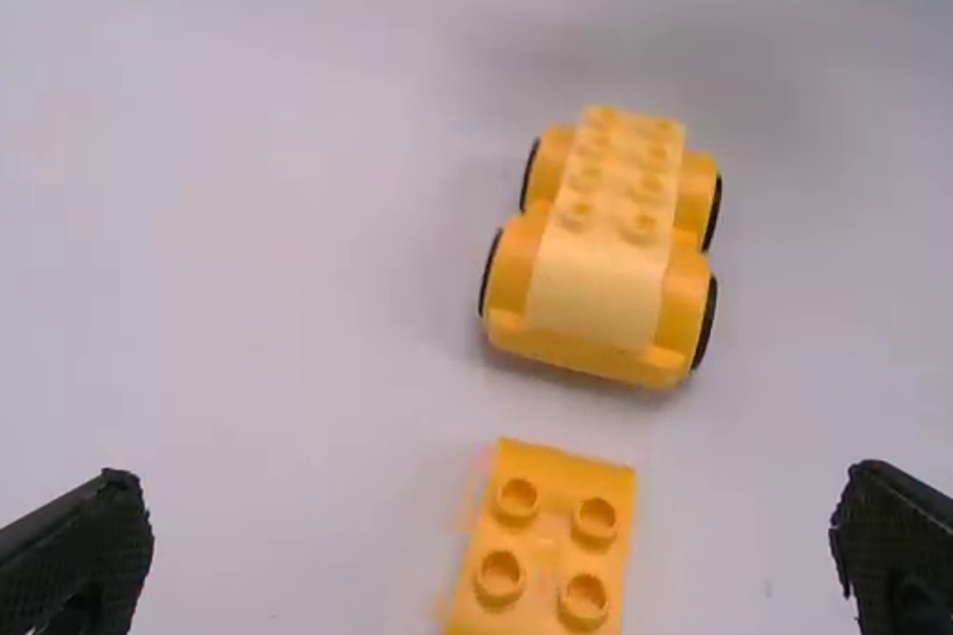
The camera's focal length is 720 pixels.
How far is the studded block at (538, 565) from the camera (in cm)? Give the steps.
True size ≈ 3.1 cm
Edge pixels: (465, 558), (622, 573)
Apparent size = √((622 - 465)² + (573 - 558)²) = 158 px
Distance from the camera = focal length · true size / apparent size = 720 · 3.1 / 158 = 14.1 cm
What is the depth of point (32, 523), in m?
0.075
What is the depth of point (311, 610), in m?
0.150
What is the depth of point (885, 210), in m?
0.263
